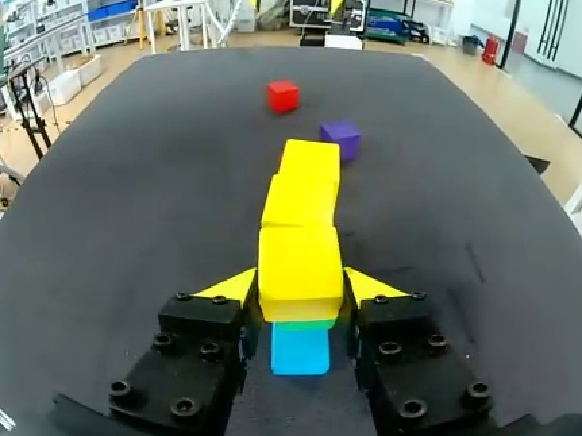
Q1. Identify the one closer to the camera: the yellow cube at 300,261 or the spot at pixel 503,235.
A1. That's the yellow cube at 300,261.

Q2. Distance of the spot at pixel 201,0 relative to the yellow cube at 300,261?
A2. approx 7.3 ft

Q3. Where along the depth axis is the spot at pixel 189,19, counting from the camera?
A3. Maybe 9.3 ft.

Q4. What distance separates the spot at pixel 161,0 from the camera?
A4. Estimated at 9.6 ft.

